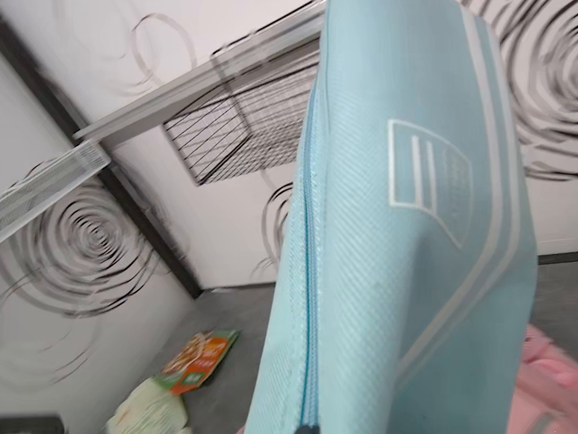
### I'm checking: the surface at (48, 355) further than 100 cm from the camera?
no

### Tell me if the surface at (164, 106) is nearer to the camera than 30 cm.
no

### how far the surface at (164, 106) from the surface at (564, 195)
65 cm

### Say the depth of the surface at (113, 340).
85 cm

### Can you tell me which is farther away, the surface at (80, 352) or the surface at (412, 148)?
the surface at (80, 352)

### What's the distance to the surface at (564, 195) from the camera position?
50 cm

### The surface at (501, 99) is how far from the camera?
13 cm

